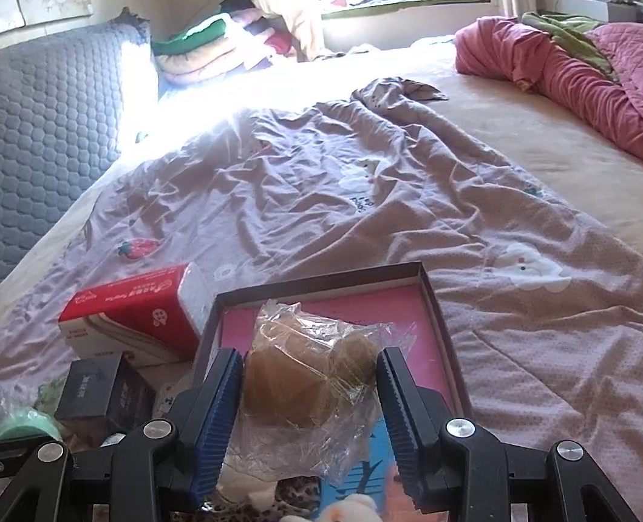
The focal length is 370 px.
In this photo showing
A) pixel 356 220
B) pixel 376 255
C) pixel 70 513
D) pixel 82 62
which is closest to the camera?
pixel 70 513

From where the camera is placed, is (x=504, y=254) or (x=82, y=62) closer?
(x=504, y=254)

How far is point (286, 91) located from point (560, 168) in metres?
0.94

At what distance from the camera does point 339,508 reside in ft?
0.65

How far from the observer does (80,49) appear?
3.520 feet

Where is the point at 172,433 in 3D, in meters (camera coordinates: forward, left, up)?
(0.070, 0.032, -0.037)

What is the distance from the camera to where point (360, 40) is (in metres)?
2.50

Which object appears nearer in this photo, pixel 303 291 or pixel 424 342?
pixel 424 342

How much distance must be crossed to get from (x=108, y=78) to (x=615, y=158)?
1660 millimetres

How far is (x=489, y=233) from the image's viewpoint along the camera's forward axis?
1.421ft

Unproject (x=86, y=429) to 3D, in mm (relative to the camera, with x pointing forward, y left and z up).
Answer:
(283, 225, -163)

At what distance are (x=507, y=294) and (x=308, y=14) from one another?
2.60 meters

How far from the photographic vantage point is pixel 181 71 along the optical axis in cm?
169.1

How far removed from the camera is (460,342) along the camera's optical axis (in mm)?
325

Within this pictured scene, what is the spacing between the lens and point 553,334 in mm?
299

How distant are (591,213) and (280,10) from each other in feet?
8.30

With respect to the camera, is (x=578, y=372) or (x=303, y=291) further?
(x=303, y=291)

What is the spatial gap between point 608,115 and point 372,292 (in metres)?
0.63

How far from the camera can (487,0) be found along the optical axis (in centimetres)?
225.5

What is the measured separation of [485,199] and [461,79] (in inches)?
28.81

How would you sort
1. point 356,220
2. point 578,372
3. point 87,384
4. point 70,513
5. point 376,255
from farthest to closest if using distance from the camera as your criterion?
point 356,220 → point 376,255 → point 87,384 → point 578,372 → point 70,513

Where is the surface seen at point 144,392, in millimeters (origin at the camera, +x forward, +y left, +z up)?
(345, 185, -138)

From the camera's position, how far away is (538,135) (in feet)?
2.04
